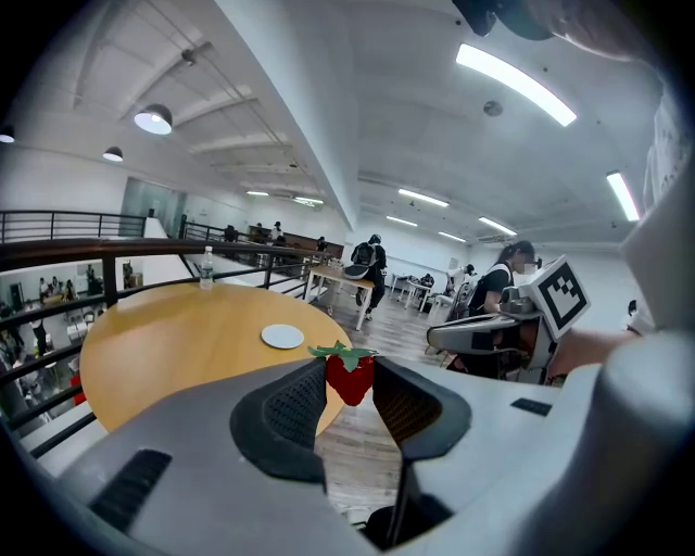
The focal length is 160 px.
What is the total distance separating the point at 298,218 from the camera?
574.8 centimetres

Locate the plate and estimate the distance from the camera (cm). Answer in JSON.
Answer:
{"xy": [283, 336], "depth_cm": 57.1}

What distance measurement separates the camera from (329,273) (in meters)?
2.510

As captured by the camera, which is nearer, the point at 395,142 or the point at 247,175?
the point at 395,142

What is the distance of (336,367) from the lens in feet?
0.318

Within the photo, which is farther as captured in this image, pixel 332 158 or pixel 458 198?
pixel 458 198

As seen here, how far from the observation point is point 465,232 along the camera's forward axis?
229.38 inches

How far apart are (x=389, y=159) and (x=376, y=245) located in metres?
2.500

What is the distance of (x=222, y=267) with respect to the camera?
13.853ft

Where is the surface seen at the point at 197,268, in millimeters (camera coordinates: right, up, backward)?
(-5114, 285, -4376)

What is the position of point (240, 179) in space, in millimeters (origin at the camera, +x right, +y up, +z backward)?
(-4491, 4068, -5506)

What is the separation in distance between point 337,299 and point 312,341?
129.45 inches

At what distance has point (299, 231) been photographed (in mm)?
5760

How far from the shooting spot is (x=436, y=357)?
2.152 metres

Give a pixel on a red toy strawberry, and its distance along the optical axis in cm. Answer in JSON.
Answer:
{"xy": [350, 377], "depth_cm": 9.6}

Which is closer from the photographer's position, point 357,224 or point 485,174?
point 485,174

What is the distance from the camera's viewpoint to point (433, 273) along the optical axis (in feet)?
19.506

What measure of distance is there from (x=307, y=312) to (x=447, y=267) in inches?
260.58

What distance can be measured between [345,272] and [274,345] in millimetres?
1948
